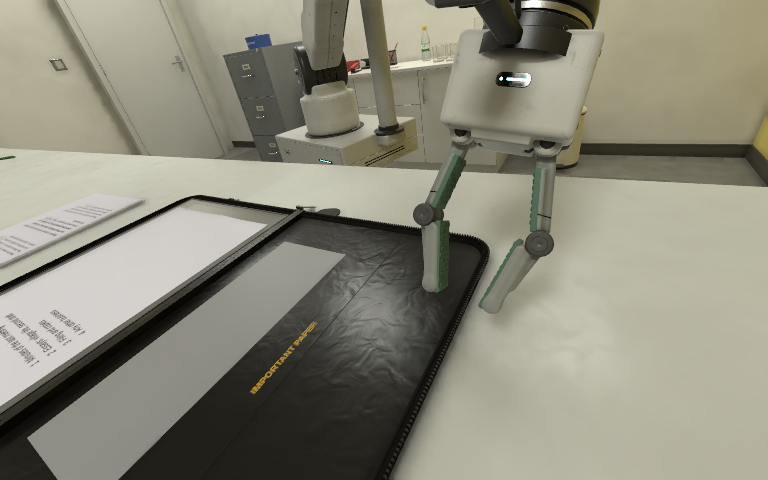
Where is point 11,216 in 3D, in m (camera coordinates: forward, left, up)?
(0.670, 0.765, 0.048)

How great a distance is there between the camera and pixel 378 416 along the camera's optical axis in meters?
0.198

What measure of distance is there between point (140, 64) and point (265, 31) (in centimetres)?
124.0

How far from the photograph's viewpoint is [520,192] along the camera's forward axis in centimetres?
42.0

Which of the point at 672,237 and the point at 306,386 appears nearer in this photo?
the point at 306,386

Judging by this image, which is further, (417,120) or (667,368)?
(417,120)

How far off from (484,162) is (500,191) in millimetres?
1984

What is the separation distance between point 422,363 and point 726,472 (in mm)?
154

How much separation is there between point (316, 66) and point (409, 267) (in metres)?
0.753

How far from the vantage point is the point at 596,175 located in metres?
2.048

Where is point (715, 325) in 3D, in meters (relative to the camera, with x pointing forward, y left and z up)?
(0.219, -0.223, -0.057)

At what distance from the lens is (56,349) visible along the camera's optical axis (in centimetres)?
28.7

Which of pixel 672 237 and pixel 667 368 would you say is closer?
pixel 667 368

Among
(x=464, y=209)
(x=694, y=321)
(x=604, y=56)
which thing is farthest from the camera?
(x=604, y=56)

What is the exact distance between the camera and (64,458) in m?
0.204

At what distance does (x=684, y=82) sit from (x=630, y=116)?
0.943 ft

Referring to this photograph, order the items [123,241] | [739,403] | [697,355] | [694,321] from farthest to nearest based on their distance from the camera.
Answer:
1. [123,241]
2. [694,321]
3. [697,355]
4. [739,403]

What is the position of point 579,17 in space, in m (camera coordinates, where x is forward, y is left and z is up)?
(0.174, -0.104, 0.118)

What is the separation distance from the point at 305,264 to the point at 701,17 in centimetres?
257.1

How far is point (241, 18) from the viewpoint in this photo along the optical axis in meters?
3.169

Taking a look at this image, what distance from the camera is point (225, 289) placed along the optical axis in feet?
1.082

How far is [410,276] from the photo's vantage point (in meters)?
0.305

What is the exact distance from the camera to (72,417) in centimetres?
22.9
